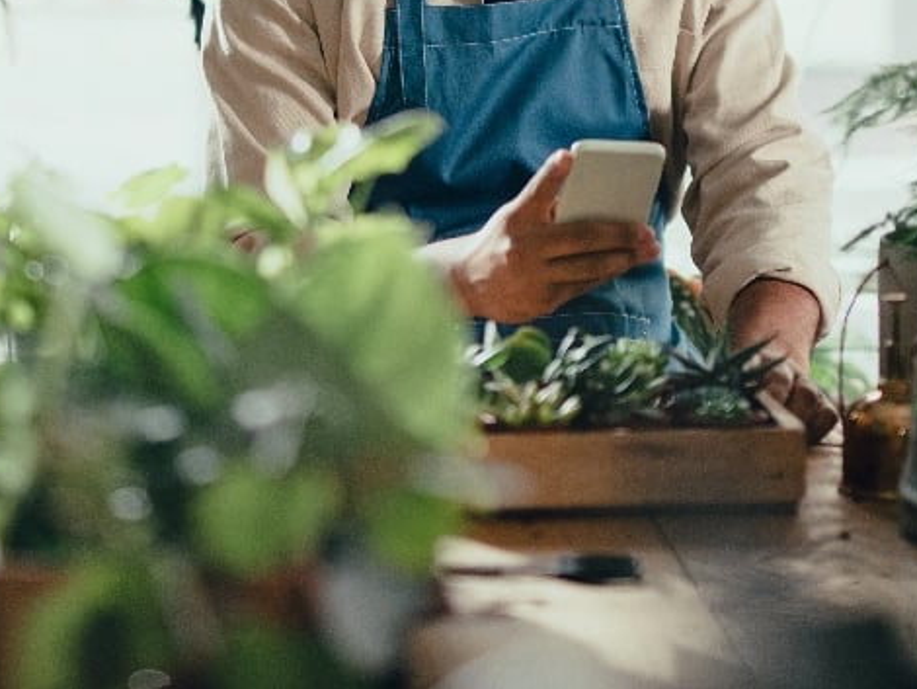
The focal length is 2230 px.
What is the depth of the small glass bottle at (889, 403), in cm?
165.3
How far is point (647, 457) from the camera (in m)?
1.542
